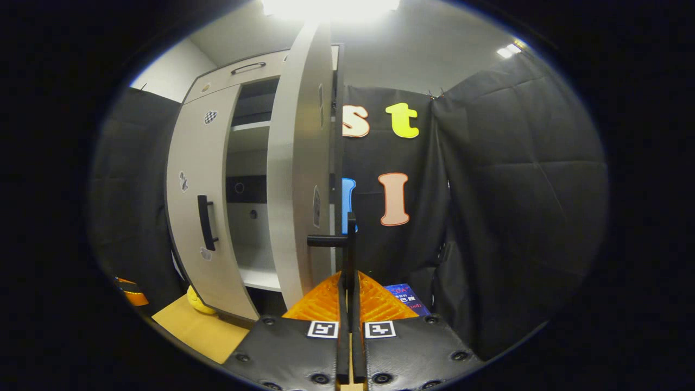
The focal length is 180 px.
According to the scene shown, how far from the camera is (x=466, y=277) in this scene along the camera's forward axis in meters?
0.662

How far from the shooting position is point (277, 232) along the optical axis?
12.9cm

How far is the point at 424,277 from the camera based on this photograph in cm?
86.3

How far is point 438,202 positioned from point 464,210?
16.5cm

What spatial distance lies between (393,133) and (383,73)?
1.841 feet

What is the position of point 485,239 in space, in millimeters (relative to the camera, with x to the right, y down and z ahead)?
(604, 201, 583)

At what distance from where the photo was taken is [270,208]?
0.127m

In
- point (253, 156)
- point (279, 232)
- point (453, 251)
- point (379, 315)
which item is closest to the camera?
point (379, 315)

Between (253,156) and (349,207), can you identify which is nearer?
(253,156)

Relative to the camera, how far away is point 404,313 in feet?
0.245

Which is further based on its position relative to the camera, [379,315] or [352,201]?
[352,201]

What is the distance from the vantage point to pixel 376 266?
0.877m

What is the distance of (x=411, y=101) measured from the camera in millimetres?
892

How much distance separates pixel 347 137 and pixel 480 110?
69.5cm

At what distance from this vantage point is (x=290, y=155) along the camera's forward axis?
0.403 ft

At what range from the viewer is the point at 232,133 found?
30.7 centimetres

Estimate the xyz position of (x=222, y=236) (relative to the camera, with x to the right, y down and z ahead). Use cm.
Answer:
(-27.8, 9.2, 30.6)

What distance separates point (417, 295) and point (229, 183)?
1.164 m

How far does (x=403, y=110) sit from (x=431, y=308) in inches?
54.02

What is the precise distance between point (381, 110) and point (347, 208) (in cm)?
65.8

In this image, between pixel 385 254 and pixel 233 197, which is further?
pixel 385 254

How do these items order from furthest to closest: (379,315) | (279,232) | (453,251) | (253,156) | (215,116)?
(453,251)
(253,156)
(215,116)
(279,232)
(379,315)

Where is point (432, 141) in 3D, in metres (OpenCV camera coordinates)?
(0.496, -0.392, 0.900)
